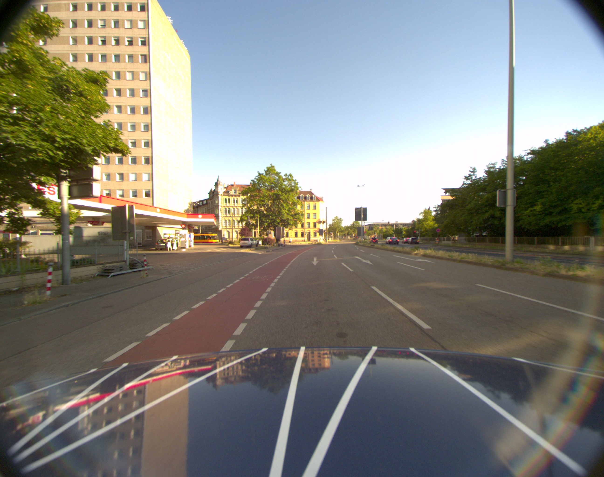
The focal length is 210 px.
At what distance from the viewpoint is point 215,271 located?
1118 centimetres

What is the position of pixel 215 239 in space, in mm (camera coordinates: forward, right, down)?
(68171, -28159, -443)

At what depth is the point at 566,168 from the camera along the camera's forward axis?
734 inches

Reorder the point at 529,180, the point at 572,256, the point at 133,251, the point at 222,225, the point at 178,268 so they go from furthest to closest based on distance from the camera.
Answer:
the point at 222,225 → the point at 529,180 → the point at 572,256 → the point at 178,268 → the point at 133,251

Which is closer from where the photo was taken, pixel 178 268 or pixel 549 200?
pixel 178 268

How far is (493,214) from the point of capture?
2479cm

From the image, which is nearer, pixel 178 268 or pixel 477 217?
pixel 178 268

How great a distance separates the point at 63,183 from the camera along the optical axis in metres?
7.14

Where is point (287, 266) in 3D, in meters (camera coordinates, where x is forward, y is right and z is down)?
(12.68, -0.92, 1.51)

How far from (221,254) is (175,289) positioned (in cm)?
1446

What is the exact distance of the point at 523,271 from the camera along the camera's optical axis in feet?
26.5

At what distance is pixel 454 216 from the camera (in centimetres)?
3229

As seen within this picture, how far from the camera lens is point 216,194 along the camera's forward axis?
75016 millimetres

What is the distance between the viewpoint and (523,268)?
335 inches

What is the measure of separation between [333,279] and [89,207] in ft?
54.5

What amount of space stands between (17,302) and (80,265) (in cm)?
571

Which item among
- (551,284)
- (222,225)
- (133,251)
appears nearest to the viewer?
(551,284)

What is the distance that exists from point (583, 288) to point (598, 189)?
18.4 m

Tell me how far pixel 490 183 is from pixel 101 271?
3832 cm

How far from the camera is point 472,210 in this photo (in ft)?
89.9

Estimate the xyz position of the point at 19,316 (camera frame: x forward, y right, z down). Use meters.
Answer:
(4.88, -6.53, 1.75)

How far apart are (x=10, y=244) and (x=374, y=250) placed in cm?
2566

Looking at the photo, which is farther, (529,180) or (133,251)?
(529,180)
